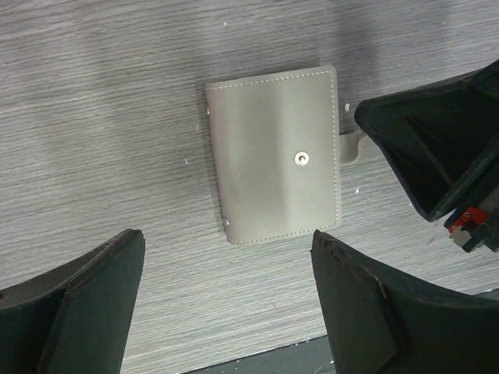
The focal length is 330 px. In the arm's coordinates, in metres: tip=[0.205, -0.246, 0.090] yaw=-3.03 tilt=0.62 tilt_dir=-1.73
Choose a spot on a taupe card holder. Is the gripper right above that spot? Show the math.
Taupe card holder: at (275, 122)
Going straight down, the gripper lands at: (207, 195)
Offset right in the image ~ 0.041 m
Offset up in the image ~ 0.050 m
Image right, in the arm's axes = (cos(yaw), sin(yaw)) = (cos(-3.03), sin(-3.03)) = (-0.994, -0.111)
Image up, in the arm's axes = (-sin(yaw), cos(yaw)) = (0.111, -0.994)
Move = offset right * image right + offset up * image up = 0.041 * (-0.994, -0.111) + 0.050 * (0.111, -0.994) = (-0.035, -0.054) m
New position = tip + move = (0.205, -0.246) + (-0.035, -0.054) = (0.170, -0.300) m
Length of the move = sqrt((-0.035)**2 + (-0.054)**2) = 0.064 m
Lined up (within 0.02 m)? 0.064 >= 0.02, so no
